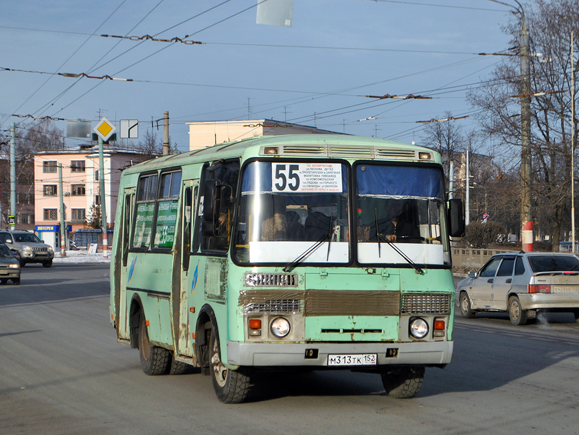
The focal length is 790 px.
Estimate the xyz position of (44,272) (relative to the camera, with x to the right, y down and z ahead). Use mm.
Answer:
(-12316, 2764, 40077)

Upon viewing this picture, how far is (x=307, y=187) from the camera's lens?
7.64 metres

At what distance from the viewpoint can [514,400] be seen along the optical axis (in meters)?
8.34

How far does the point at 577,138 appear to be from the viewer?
41.0 metres

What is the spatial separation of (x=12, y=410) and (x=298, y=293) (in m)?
3.24

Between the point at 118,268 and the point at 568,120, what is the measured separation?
35555 mm

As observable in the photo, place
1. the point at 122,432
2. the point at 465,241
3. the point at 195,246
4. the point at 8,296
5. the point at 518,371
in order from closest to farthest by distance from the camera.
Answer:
the point at 122,432 → the point at 195,246 → the point at 518,371 → the point at 8,296 → the point at 465,241

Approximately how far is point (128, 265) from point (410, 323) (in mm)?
4892

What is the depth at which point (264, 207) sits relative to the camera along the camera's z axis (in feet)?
24.7

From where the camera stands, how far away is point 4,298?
24.1m

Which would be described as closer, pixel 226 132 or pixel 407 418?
pixel 407 418

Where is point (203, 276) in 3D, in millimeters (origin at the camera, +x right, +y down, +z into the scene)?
(-903, 617, 8357)

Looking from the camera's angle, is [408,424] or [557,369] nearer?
[408,424]

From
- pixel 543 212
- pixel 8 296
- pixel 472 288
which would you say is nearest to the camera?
pixel 472 288

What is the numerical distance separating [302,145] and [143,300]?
146 inches

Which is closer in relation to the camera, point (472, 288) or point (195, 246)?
point (195, 246)

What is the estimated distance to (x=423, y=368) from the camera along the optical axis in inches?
322

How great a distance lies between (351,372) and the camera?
1041cm

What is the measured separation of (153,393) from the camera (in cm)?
894

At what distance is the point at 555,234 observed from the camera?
50147mm

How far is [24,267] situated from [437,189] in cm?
4219

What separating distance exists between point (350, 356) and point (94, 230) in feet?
247

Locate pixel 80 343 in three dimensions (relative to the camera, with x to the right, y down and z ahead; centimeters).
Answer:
(-362, 217, 1376)
